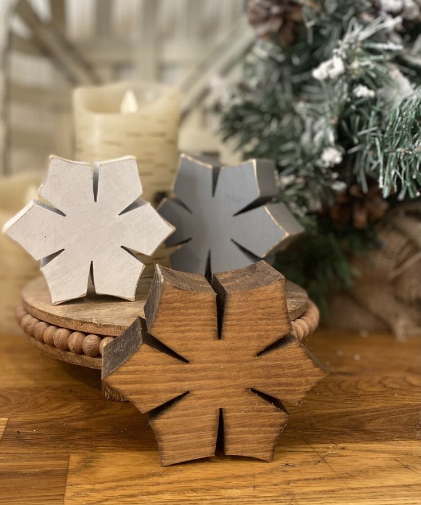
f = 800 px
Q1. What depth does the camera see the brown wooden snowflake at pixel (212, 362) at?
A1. 435 mm

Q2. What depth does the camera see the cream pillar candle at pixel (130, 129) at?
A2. 555 mm

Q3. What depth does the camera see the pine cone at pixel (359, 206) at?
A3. 612 mm

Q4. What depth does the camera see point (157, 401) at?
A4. 433 mm

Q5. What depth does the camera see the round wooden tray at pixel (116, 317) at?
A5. 477 mm

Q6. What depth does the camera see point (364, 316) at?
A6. 664 mm

